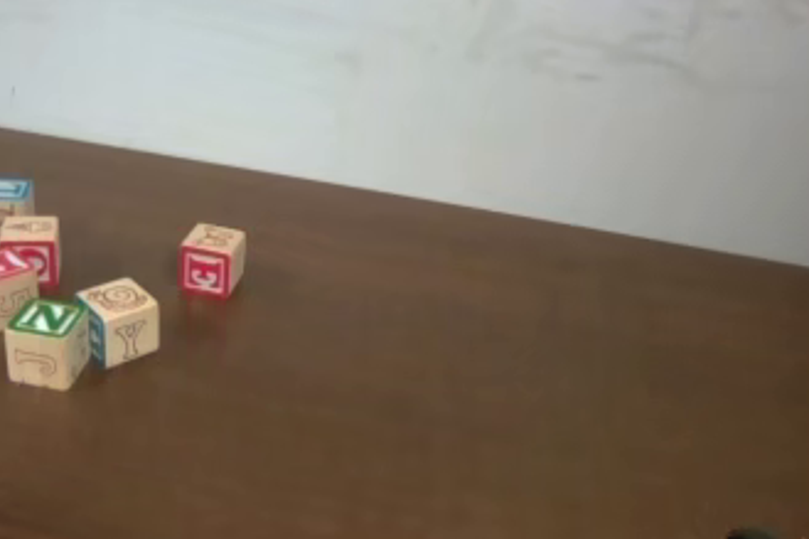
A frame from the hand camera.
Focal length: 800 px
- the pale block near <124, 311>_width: 34 millimeters
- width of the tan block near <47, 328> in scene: 38 millimeters
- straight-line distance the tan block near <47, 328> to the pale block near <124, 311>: 37 millimeters
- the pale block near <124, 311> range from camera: 391 millimeters
